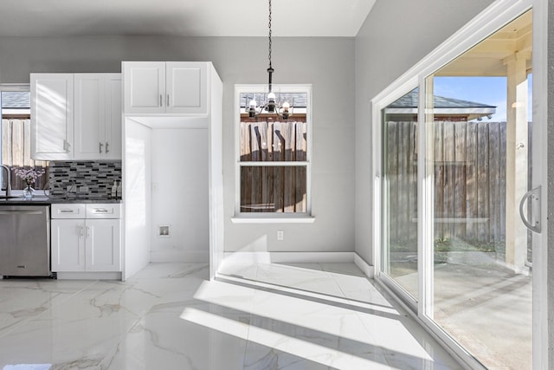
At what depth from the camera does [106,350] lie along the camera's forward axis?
231cm

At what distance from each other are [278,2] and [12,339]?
3.71m

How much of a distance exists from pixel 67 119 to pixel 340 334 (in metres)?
3.74

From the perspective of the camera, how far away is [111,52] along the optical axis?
4621 mm

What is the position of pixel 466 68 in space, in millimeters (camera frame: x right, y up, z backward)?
(1164, 719, -2219)

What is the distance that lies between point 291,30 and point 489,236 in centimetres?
347

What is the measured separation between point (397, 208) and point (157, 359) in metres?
2.38

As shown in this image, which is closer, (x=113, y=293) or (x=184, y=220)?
(x=113, y=293)

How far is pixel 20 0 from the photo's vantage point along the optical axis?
12.3 feet

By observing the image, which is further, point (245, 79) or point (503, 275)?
point (245, 79)

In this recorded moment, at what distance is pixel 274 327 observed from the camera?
2.67m

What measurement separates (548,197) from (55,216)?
4.29 meters

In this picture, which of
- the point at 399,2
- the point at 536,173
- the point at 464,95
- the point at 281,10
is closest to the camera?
the point at 536,173

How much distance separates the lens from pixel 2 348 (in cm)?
234

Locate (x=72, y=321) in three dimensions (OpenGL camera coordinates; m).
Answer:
(-1.59, -1.06, -2.80)

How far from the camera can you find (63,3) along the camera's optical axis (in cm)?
380

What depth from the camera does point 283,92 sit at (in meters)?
4.73

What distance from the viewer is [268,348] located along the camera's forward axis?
7.63ft

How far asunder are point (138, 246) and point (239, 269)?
124 cm

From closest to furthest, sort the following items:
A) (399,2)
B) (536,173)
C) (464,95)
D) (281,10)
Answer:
(536,173) < (464,95) < (399,2) < (281,10)

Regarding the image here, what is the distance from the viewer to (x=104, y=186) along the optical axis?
458 cm

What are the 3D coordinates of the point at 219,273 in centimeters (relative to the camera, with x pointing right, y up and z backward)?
(-66, -102, -416)

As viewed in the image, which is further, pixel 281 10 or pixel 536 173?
pixel 281 10
